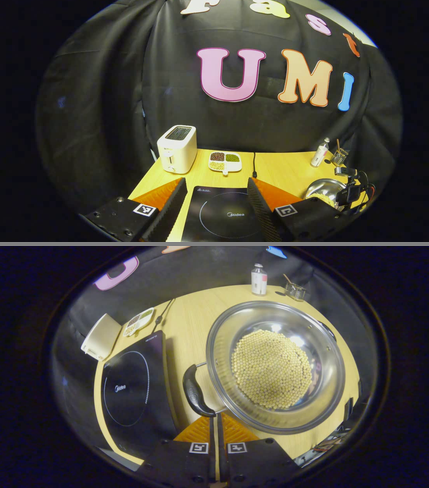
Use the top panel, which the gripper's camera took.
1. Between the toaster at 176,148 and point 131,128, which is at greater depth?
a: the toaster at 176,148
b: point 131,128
b
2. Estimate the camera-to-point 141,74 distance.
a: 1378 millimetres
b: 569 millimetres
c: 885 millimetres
b
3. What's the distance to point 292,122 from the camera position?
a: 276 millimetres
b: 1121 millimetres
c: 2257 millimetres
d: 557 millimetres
d
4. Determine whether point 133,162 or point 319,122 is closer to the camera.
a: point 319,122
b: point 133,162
a
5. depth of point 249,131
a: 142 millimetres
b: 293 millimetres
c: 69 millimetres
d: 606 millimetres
d
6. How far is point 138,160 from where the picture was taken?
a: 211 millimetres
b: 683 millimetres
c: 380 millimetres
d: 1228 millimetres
b
